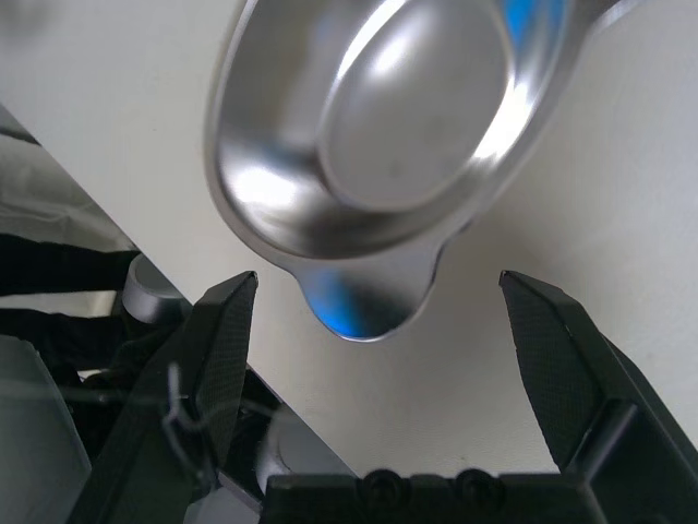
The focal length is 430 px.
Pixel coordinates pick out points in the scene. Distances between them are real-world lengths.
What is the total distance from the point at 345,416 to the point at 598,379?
5.38 inches

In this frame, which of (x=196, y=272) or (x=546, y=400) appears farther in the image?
(x=196, y=272)

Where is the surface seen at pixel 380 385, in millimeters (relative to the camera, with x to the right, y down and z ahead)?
(15, 51, 175)

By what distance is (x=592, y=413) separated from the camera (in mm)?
70

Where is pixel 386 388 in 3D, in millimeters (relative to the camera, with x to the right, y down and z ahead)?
(18, 52, 173)

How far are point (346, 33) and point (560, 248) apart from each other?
0.119 m

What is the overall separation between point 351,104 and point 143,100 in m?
0.162

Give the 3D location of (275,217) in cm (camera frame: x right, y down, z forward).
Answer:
(-2.8, -1.8, 18.0)

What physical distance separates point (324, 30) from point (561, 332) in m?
0.151

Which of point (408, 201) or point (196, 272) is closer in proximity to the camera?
point (408, 201)

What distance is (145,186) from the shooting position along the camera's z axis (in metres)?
0.273

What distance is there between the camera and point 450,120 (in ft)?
0.527

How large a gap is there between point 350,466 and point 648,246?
0.147 m

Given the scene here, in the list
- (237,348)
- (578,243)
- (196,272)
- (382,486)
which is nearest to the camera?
(382,486)

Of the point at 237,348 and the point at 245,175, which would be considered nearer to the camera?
the point at 237,348

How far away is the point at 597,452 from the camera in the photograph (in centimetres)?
7.1

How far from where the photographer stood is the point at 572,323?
80mm

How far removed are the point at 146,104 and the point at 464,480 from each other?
0.283 metres

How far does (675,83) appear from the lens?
134mm

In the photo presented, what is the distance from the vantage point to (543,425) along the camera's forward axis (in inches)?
3.32

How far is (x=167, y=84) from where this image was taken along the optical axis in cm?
25.8

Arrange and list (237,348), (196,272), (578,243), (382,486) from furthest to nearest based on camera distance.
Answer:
(196,272) > (578,243) > (237,348) > (382,486)

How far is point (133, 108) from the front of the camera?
0.277 m
